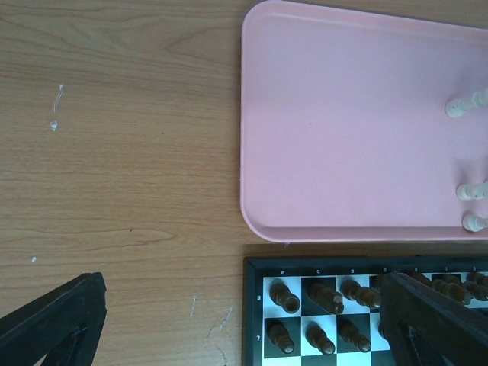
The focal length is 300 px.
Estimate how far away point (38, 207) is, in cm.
23.2
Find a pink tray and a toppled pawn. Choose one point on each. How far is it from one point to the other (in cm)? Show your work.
Pink tray: pixel (354, 154), depth ~ 28.5 cm
Toppled pawn: pixel (325, 296), depth ~ 22.3 cm
Gap across the image ~ 12.2 cm
Depth gap = 28.5 - 22.3 = 6.2 cm
Straight-line distance = sqrt(gap across the image**2 + depth gap**2) = sqrt(12.2**2 + 6.2**2) = 13.7 cm
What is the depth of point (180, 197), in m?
0.253
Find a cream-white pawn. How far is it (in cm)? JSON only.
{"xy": [473, 223], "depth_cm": 29.0}
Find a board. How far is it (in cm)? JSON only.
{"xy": [295, 272], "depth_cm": 24.8}
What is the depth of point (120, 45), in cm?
25.7
